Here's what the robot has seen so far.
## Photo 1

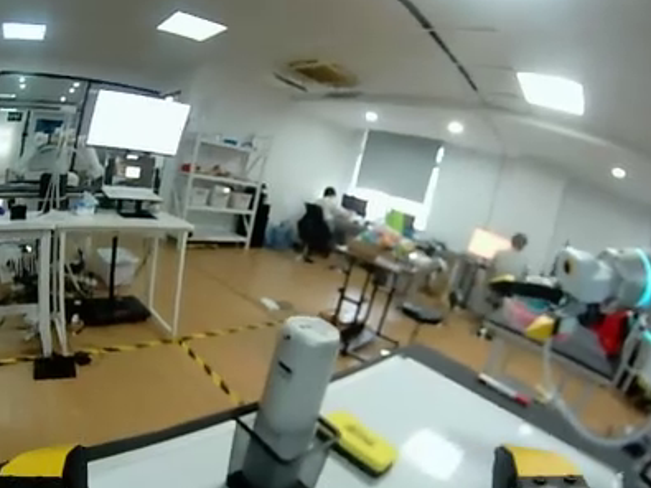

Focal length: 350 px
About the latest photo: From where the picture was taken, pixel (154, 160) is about 2.0 m away.
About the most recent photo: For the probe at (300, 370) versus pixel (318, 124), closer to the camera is the probe at (300, 370).
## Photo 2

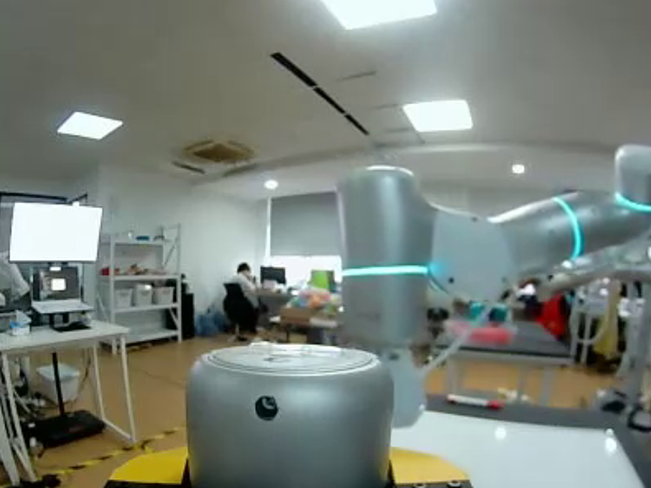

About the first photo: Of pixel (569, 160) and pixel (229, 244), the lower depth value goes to pixel (569, 160).
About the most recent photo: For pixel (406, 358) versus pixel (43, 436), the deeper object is pixel (43, 436).
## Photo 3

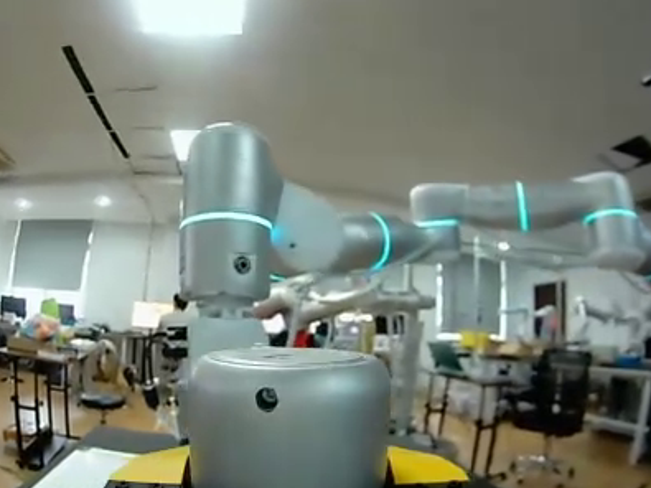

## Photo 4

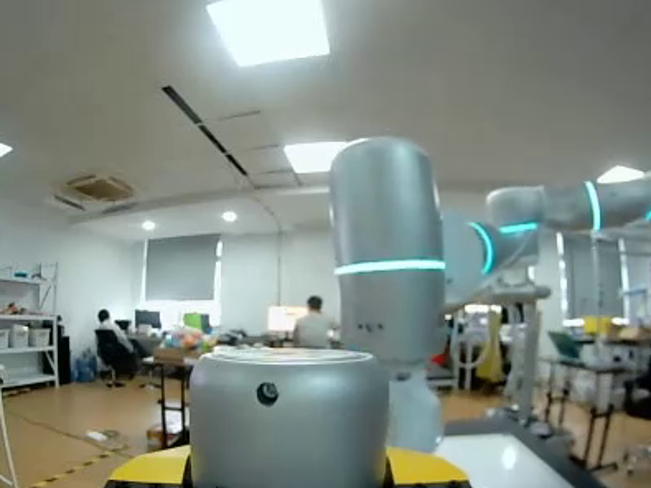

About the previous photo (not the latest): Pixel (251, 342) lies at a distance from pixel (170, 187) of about 4.0 m.
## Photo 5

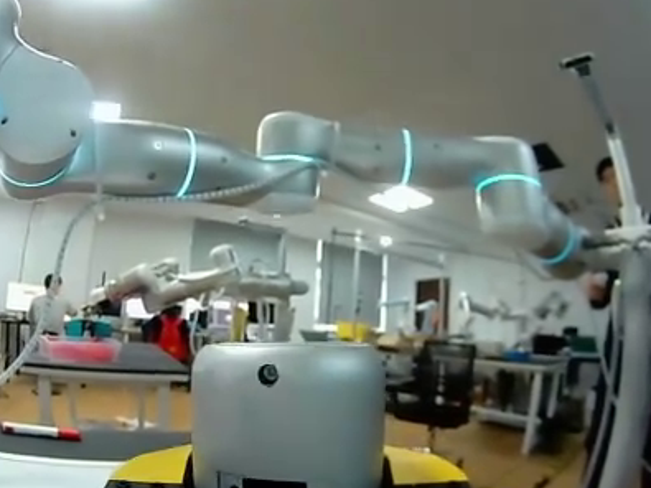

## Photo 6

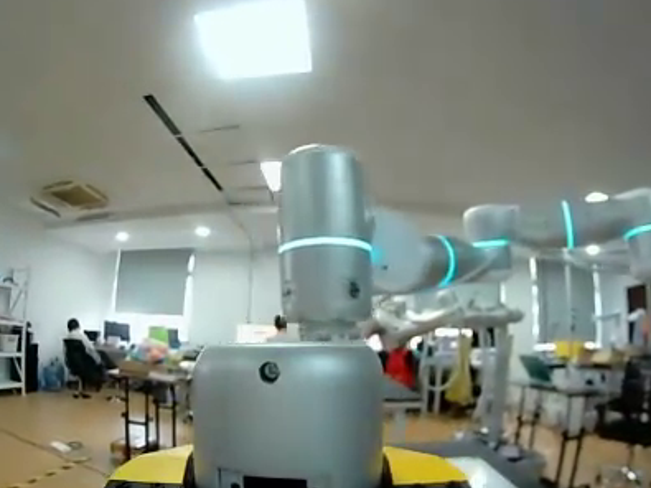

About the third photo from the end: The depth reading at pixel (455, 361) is 3.9 m.
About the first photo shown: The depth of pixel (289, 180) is 5.5 m.
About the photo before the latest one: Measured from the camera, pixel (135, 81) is 2.2 m away.
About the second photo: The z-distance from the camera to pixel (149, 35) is 1.8 m.
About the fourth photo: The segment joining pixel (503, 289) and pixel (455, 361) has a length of 2.5 m.
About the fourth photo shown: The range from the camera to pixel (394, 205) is 0.3 m.
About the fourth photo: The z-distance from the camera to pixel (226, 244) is 5.2 m.
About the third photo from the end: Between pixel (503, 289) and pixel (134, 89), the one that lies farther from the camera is pixel (134, 89).
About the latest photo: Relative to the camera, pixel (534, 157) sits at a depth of 2.8 m.
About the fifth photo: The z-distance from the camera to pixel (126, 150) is 0.3 m.
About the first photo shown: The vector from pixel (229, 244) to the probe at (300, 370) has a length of 5.0 m.
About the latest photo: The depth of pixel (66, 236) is 4.3 m.
